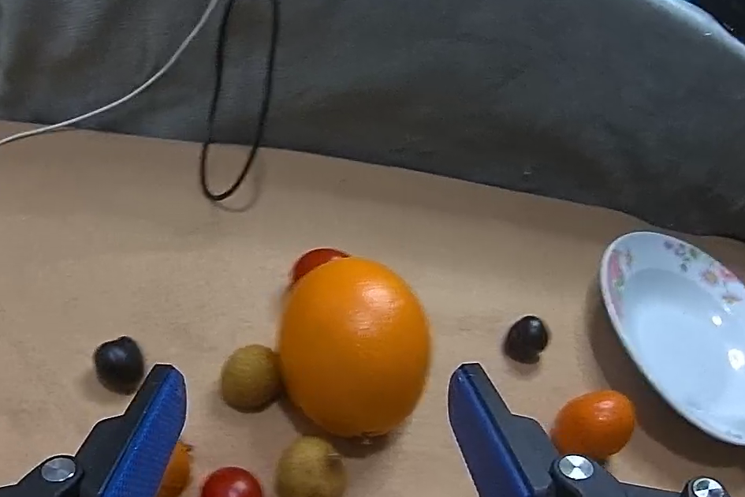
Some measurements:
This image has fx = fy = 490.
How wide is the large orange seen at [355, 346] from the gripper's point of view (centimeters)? 5.8
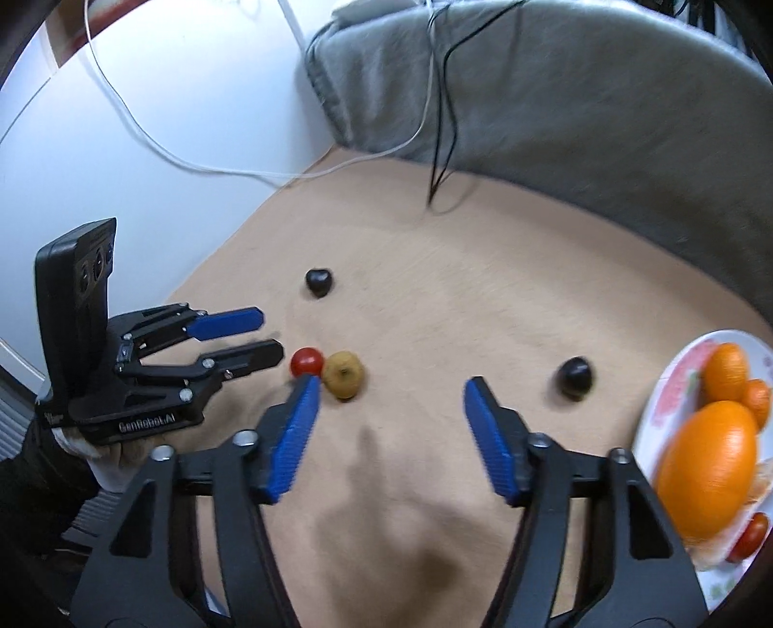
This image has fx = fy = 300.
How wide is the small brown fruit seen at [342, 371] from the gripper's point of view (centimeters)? 2.5
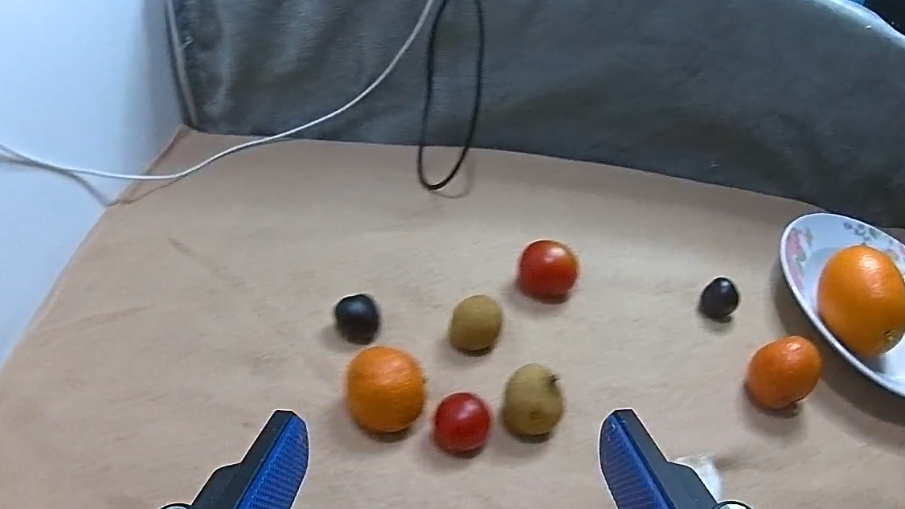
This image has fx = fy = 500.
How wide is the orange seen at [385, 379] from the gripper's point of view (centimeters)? 3.2
